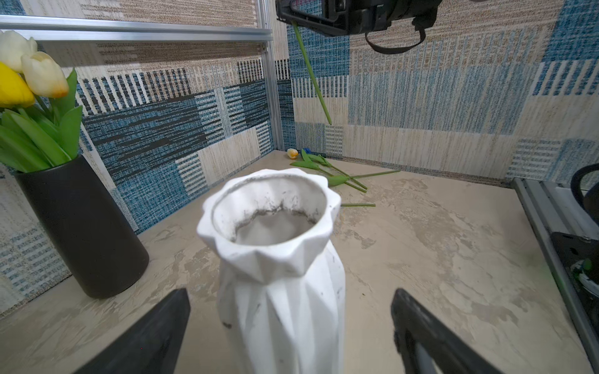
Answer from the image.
Tell me the distance from the viewpoint to the white faceted vase at 265,226. 14.2 cm.
Give the true size of the black vase at 100,248 along its longest axis. 20.9 cm.
which is deeper the black vase at 100,248 or the white tulip at 44,77 The black vase.
